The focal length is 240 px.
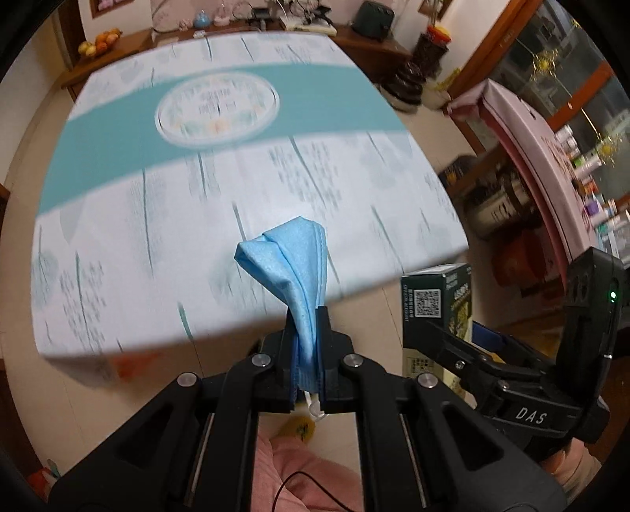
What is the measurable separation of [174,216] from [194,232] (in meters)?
0.035

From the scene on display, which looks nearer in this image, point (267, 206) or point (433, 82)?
point (267, 206)

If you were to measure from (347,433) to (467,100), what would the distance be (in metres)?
1.534

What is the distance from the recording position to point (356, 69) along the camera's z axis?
451 mm

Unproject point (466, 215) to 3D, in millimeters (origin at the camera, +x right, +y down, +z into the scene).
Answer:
(1042, -223, 1344)

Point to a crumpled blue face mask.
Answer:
[293,260]

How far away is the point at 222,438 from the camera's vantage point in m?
0.040

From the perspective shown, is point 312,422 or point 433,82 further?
point 433,82

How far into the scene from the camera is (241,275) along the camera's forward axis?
243 millimetres

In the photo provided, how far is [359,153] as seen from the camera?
33.7 cm

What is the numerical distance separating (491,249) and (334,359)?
1.750 m

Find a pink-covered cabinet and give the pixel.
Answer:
[532, 130]

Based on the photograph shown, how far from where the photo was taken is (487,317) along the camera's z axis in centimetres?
112.3

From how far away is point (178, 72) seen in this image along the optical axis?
342mm

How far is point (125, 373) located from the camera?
67.9cm

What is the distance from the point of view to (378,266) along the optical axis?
0.279 metres

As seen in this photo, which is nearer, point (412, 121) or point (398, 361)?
point (398, 361)

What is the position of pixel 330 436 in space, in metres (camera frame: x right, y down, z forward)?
(0.092, 0.756, 0.766)

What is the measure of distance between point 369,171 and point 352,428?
0.979m
